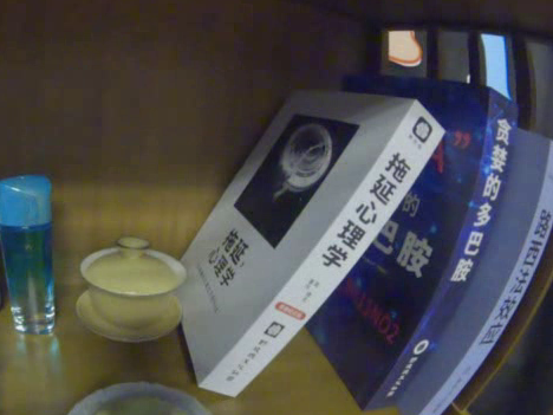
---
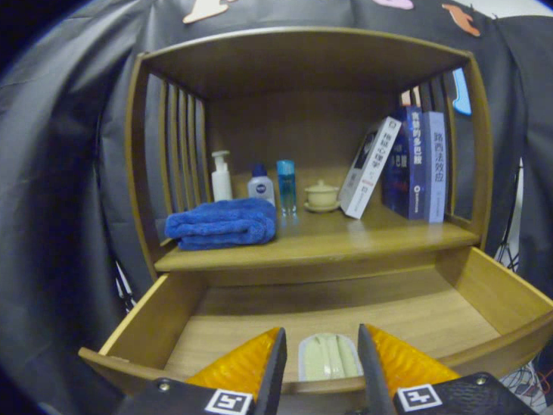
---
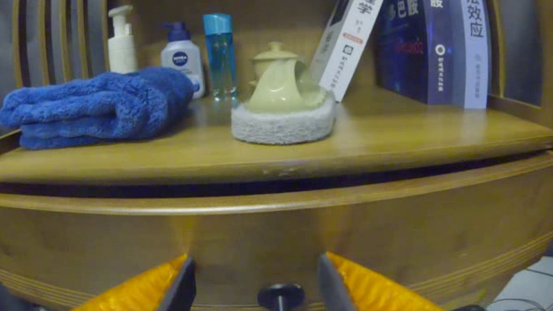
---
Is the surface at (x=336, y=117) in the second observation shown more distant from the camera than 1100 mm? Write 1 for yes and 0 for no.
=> 0
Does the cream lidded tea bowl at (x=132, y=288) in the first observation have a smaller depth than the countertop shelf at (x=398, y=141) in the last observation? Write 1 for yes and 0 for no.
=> 0
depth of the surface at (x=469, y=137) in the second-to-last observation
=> 635 mm
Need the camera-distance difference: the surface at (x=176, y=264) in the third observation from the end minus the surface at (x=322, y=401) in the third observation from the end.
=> 46 mm
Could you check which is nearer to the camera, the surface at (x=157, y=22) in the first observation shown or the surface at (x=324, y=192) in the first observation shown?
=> the surface at (x=324, y=192) in the first observation shown
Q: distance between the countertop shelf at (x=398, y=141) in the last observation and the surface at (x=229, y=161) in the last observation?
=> 112 mm
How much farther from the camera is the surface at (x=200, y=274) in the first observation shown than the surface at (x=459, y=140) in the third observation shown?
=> 135 mm
